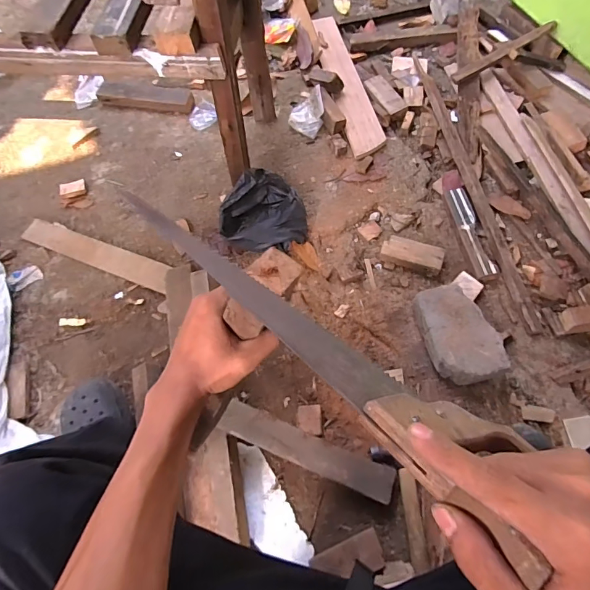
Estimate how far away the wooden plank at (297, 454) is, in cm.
73.3
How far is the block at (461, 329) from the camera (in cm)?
86.4
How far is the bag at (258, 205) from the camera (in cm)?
99.4
